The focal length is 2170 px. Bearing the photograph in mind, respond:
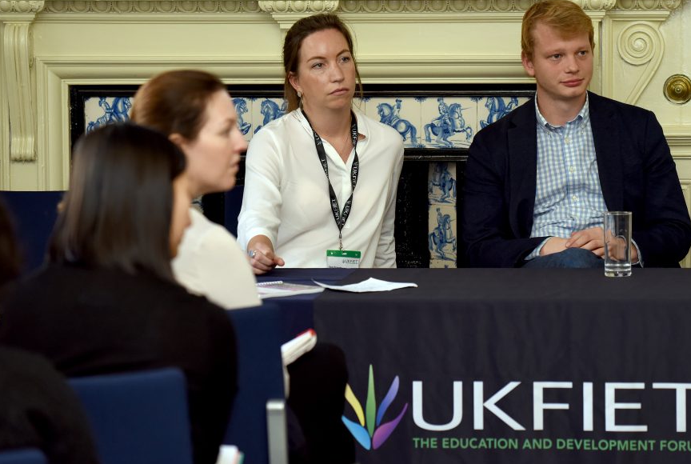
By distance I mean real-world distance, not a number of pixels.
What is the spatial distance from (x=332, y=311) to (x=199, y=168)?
0.52 m

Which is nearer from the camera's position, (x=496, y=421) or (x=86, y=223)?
(x=86, y=223)

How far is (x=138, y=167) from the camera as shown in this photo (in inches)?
119

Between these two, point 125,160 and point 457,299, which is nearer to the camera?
point 125,160

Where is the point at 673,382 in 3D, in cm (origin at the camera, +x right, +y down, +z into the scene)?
(69, 32, 459)

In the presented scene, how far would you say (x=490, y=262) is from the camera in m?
6.63

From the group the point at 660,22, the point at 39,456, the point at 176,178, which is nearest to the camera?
the point at 39,456

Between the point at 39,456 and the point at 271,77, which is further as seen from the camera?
the point at 271,77

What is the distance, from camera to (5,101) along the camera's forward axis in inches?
345

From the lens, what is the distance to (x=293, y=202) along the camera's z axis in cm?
684

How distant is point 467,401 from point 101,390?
226 centimetres

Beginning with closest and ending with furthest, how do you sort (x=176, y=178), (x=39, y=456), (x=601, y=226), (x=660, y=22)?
(x=39, y=456) → (x=176, y=178) → (x=601, y=226) → (x=660, y=22)

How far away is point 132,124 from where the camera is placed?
3.18m

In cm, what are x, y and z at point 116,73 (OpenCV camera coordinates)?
(-93, -64, 879)

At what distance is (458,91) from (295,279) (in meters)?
3.38

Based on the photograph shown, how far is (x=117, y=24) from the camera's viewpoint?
8774mm

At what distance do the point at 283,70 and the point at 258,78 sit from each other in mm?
107

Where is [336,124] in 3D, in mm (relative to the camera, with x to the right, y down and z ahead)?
(-30, -345, 6956)

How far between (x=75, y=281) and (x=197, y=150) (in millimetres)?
1481

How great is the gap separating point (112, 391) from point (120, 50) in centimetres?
640

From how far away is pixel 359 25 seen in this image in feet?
28.5

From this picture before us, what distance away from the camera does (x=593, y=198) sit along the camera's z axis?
6.80 metres

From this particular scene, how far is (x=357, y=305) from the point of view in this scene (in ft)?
15.4
